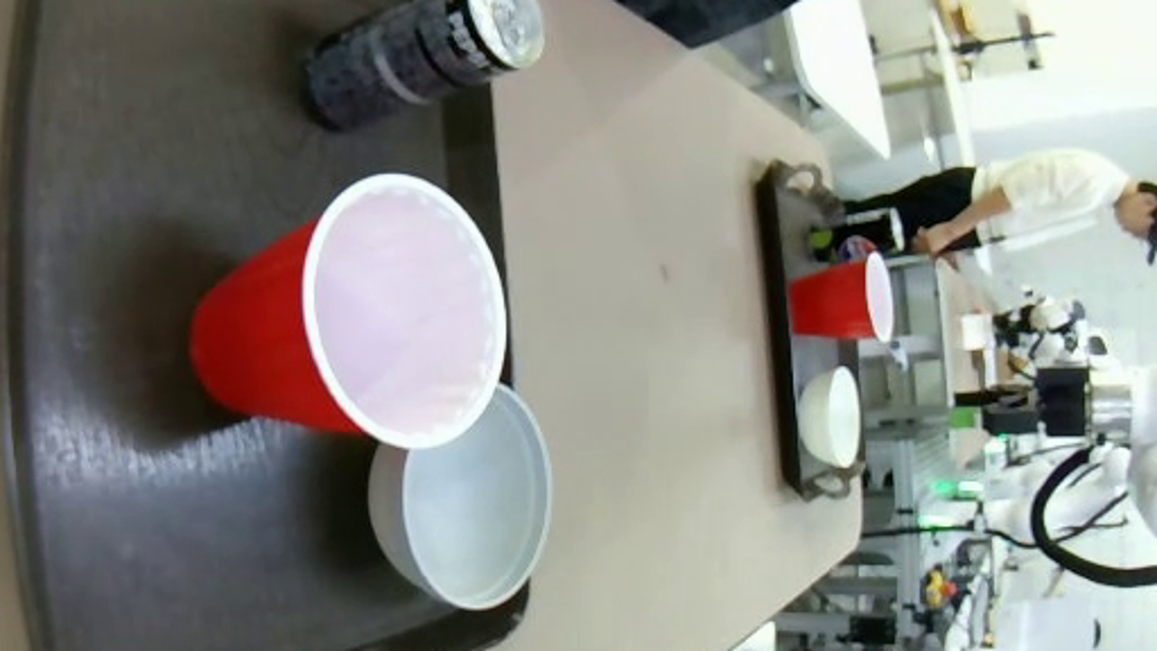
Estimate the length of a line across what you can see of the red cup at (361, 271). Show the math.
Actual size ≈ 9.4 cm
Edges: (328, 430), (382, 175)
Apparent size = √((382 − 328)² + (430 − 175)²) = 261 px
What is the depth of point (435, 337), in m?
0.33
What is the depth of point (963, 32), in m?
3.64
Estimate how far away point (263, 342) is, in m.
0.28
